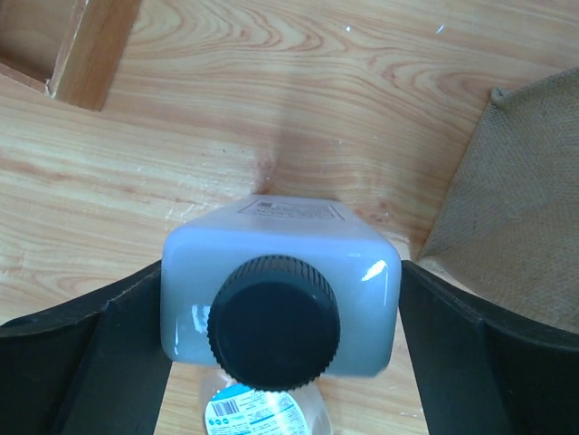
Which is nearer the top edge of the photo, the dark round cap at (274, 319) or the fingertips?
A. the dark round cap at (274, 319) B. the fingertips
B.
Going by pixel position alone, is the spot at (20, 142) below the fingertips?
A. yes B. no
B.
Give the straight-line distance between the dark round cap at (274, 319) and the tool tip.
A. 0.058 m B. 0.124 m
A.
